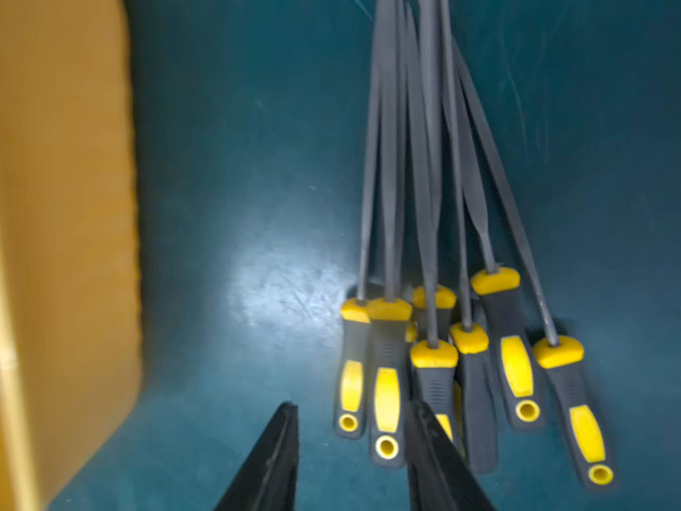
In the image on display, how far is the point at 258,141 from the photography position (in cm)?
13.6

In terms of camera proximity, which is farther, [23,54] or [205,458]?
[205,458]

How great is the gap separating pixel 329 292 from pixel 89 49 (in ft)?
0.40

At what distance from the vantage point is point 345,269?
0.14 metres

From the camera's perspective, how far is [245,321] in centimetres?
15.7

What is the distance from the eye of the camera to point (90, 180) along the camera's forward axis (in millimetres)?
117

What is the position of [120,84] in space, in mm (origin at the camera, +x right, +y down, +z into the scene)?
(-88, -63, 126)

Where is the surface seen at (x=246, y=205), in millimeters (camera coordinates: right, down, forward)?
(-41, -21, 143)

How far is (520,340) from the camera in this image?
126 millimetres

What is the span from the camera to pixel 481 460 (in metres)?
0.14

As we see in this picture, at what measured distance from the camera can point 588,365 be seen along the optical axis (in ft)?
0.45

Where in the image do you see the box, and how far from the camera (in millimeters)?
(35, 206), 97 millimeters

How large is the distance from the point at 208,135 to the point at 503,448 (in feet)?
0.61

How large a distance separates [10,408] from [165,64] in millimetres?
127

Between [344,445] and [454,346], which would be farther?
[344,445]

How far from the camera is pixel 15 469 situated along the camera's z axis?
0.347 feet
